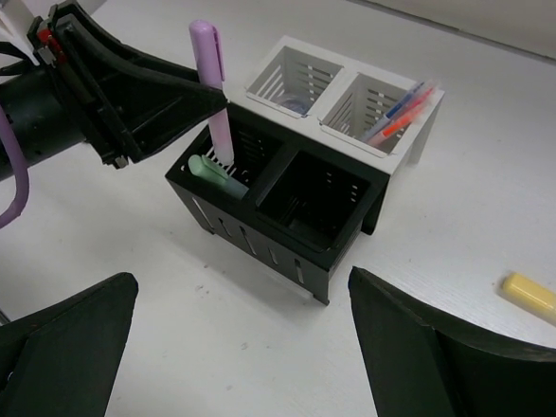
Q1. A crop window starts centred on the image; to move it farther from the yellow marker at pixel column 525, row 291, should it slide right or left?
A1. left

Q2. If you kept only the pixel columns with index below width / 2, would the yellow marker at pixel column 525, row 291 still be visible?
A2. no

